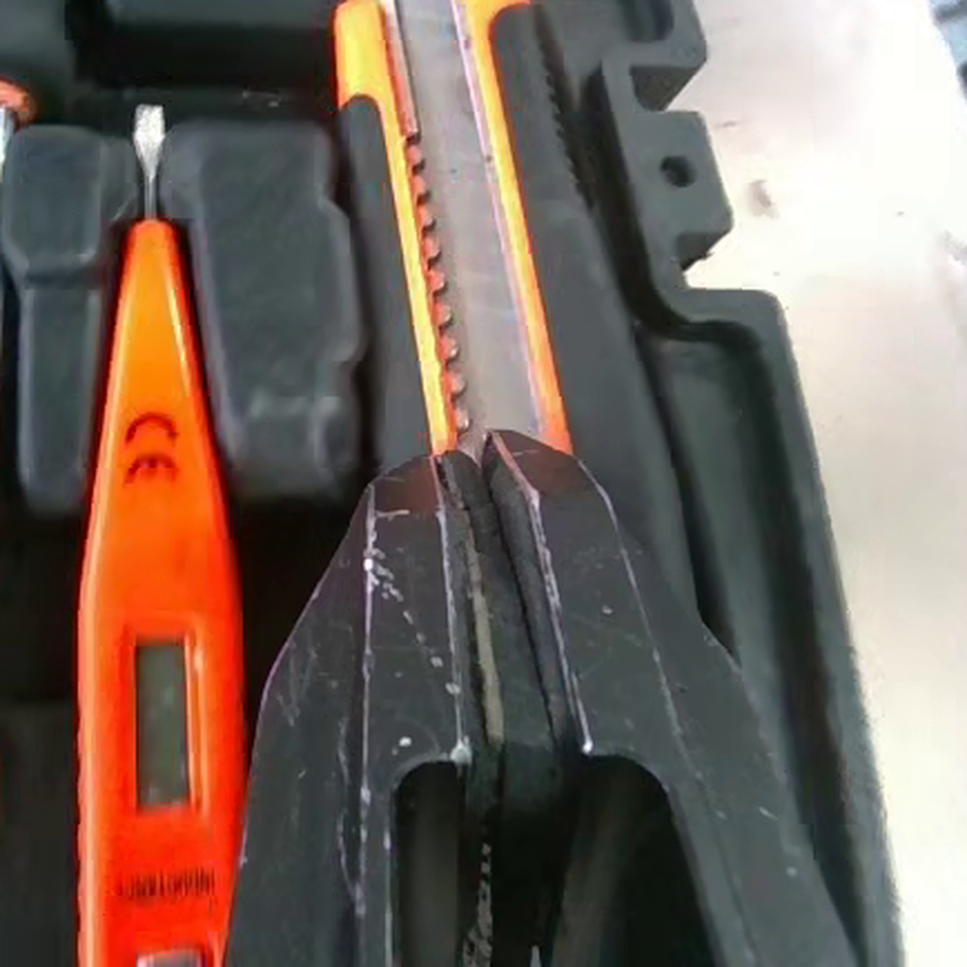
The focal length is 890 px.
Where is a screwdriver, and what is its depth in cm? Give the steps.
Position in the image: (159, 604)
Edge pixels: (90, 536), (228, 536)
Span in pixels = 228 - 90 = 138 px
True span ≈ 1.5 cm
Depth = focal length * true span / span in pixels = 890 * 1.5 / 138 = 9.7 cm
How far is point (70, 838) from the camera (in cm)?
8.9
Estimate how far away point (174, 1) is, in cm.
12.5
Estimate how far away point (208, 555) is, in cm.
9.8
